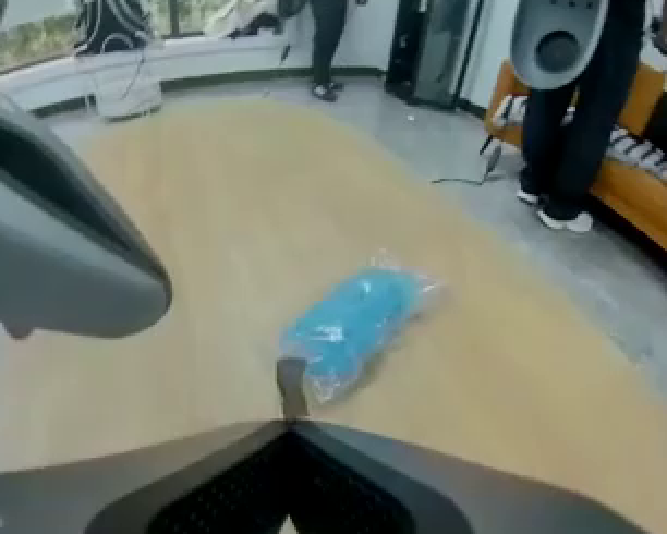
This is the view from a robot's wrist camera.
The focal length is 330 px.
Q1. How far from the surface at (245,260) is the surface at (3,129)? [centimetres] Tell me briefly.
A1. Around 22.2 cm, point to point.

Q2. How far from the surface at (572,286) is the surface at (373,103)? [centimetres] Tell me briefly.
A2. Around 185.7 cm, point to point.

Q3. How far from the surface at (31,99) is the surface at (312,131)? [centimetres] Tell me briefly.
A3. Around 279.5 cm, point to point.

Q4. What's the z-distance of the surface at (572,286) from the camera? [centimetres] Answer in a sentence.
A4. The surface at (572,286) sits about 99.8 cm away.

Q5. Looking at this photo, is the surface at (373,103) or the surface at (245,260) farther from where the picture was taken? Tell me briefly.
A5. the surface at (373,103)

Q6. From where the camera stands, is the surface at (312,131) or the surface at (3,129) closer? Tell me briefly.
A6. Going with the surface at (3,129).

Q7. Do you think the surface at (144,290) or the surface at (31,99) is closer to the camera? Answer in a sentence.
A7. The surface at (144,290) is closest.

